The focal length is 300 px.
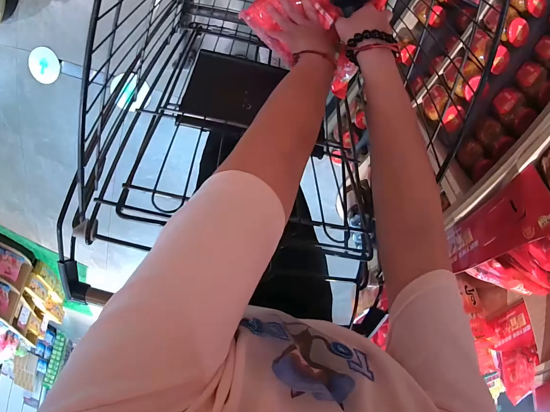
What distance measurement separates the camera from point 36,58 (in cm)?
84.9

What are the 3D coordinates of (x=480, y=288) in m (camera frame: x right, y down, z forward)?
(0.460, 0.187, 0.530)

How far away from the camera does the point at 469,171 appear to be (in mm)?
532

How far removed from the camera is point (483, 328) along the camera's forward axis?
1.453 feet

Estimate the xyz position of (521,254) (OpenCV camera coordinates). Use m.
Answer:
(0.359, 0.074, 0.319)

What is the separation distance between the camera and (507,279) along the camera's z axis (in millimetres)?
328

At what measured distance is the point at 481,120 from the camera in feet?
1.639

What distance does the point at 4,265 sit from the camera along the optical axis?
5.942 feet

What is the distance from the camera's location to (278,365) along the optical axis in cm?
17.2

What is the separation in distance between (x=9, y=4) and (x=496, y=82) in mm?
1597

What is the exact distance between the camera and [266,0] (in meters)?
0.423

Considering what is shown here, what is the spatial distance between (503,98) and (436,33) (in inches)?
14.35

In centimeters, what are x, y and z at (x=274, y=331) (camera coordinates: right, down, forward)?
(0.1, 9.3, 20.8)

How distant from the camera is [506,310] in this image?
1.462ft
